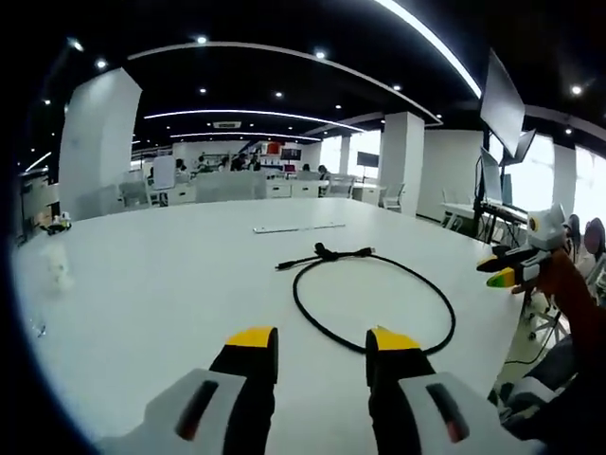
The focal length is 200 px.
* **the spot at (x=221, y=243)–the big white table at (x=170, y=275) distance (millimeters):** 170
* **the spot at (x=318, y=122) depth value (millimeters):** 5599
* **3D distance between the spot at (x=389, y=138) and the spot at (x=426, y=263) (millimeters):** 4731
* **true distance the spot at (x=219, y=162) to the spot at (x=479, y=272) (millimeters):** 6501
